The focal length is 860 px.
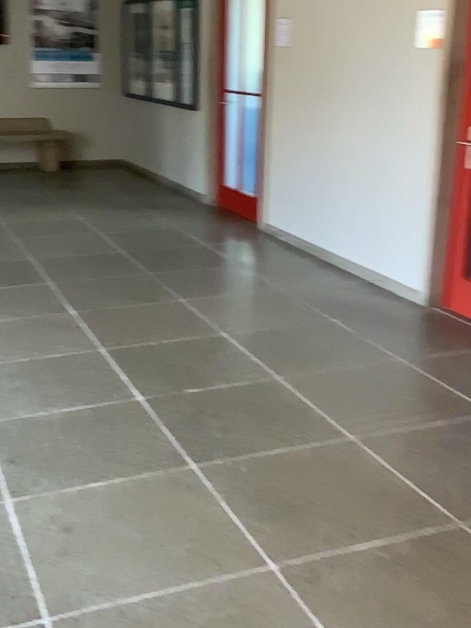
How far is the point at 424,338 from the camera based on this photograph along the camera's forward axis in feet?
15.3

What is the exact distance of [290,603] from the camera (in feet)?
8.18

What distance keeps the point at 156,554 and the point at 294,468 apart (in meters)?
0.75

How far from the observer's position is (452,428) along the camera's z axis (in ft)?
11.9

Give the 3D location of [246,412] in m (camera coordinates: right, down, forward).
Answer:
(0.04, 0.42, 3.73)

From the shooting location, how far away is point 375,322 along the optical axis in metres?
4.88

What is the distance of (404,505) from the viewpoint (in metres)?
3.03

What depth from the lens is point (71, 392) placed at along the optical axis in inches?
153

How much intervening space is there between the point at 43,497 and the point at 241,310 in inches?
87.7

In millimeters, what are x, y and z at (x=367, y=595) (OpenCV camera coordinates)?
(377, 801, 2541)

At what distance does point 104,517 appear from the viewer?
113 inches

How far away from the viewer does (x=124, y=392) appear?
390 centimetres

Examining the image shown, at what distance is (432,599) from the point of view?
8.30 feet

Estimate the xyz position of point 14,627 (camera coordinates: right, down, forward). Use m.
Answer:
(-0.59, 0.84, 2.35)
